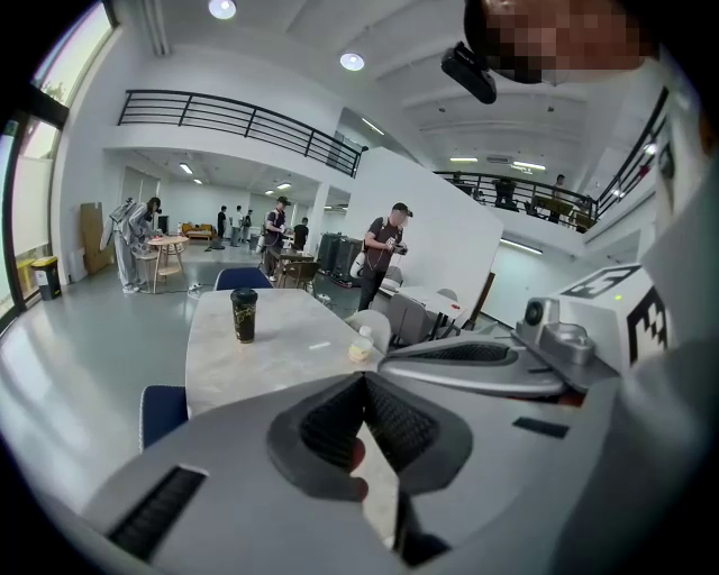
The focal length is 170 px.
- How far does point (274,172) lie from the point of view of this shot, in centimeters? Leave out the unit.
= 340.8
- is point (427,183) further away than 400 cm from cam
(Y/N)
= N
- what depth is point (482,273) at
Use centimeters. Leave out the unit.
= 239.6
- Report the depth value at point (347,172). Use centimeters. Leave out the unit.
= 407.7
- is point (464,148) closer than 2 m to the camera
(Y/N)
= N
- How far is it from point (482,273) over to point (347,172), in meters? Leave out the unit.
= 4.080
